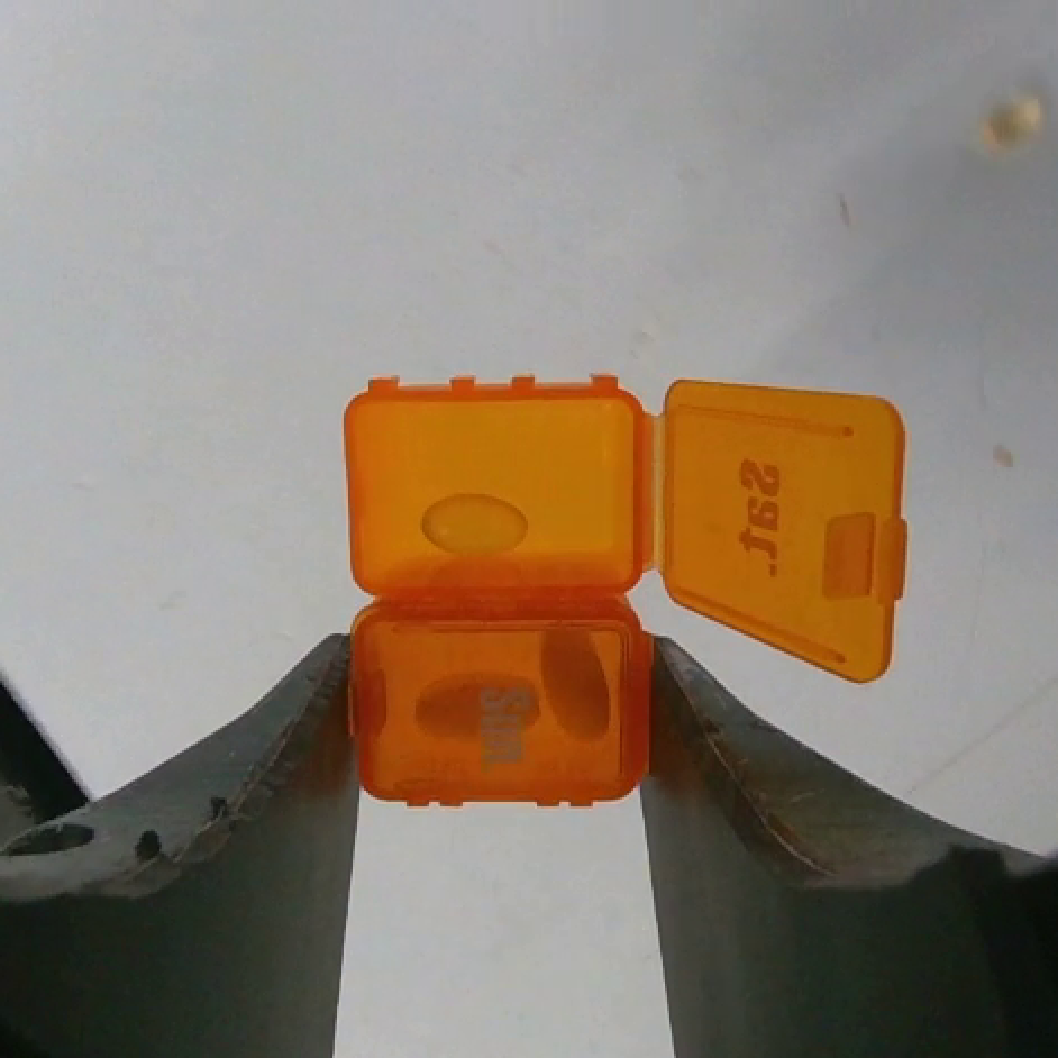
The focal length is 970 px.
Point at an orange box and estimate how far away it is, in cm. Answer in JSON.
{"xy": [515, 504], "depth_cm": 12.8}
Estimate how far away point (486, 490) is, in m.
0.128
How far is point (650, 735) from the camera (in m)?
0.128
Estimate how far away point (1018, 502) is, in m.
0.230
